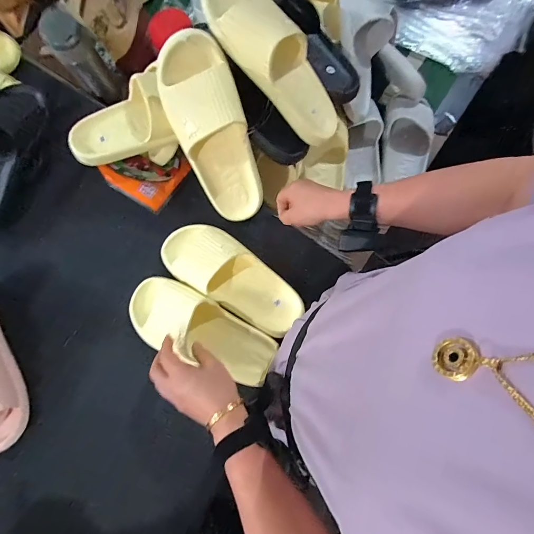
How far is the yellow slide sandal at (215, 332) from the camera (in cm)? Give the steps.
Endpoints: (130, 297), (269, 367)
Real size: about 23.6 cm
Size in the image = sqrt((269 - 130)^2 + (367 - 297)^2) = 156 px
Focal length: about 340 px
Depth = focal length * real size / size in the image = 340 * 23.6 / 156 = 51.4 cm
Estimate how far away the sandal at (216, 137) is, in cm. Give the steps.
Endpoints: (179, 31), (242, 220)
Real size: about 29.8 cm
Size in the image = sqrt((242 - 179)^2 + (220 - 31)^2) = 199 px
Depth = focal length * real size / size in the image = 340 * 29.8 / 199 = 50.9 cm
